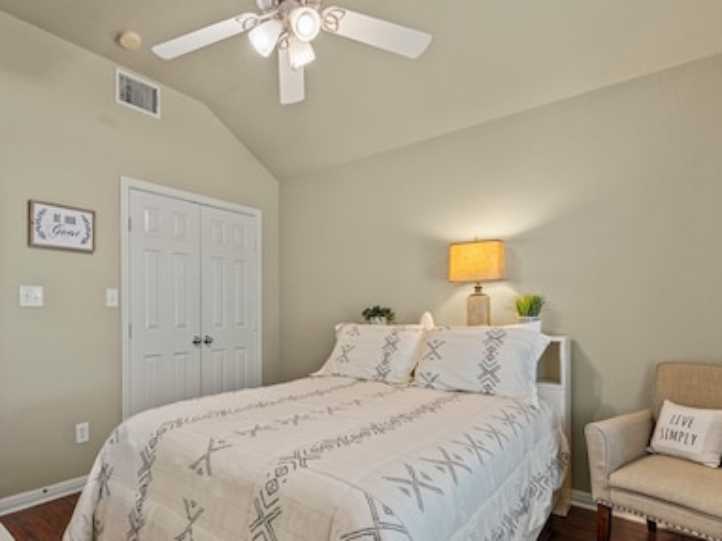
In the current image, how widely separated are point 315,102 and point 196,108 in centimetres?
98

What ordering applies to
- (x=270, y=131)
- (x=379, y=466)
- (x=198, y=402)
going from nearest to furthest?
(x=379, y=466) → (x=198, y=402) → (x=270, y=131)

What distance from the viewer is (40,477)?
246cm

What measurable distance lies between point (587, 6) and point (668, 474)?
2208mm

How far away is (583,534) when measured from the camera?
2.51 metres

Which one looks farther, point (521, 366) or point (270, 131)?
point (270, 131)

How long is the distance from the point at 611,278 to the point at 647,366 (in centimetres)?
52

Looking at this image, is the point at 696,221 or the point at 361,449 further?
the point at 696,221

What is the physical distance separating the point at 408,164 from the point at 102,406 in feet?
9.18

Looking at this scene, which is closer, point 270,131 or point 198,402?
point 198,402

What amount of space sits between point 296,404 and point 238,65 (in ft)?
7.87

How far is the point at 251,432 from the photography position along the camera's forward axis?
1.64 meters

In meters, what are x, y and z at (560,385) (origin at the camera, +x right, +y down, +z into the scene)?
(1.08, 0.66, 2.78)

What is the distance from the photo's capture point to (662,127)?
2867mm

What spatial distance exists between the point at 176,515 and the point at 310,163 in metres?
3.21

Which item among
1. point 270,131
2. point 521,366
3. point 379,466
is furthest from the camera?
point 270,131

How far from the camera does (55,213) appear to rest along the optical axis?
2.67m

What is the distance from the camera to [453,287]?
3.45 metres

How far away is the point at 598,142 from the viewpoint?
3.03 m

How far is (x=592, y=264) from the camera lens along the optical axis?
2.99 metres

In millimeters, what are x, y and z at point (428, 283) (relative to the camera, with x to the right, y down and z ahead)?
(455, 116, 3558)

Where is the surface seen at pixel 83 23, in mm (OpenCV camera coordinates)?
(-1680, -1475, 2699)

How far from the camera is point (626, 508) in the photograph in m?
2.13
